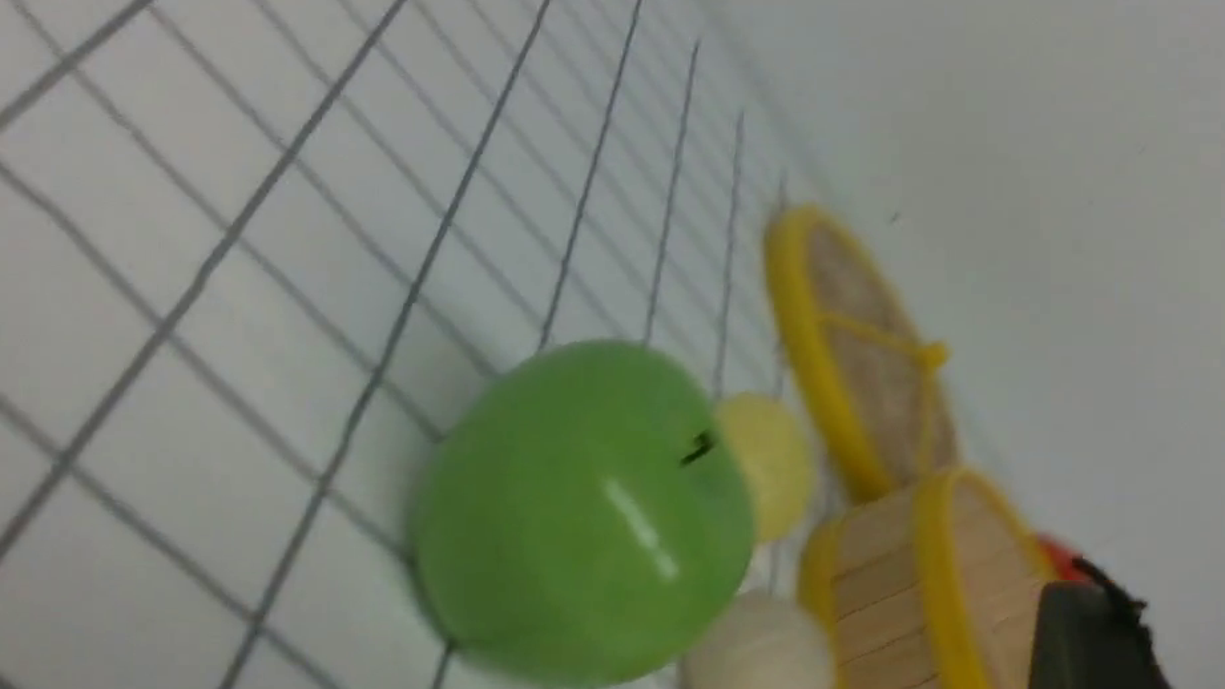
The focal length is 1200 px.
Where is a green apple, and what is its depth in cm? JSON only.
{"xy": [584, 504], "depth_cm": 25.6}
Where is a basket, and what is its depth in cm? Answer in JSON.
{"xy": [927, 571], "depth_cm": 45.2}
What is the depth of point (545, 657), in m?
0.266
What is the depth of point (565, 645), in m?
0.263
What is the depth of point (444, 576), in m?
0.266
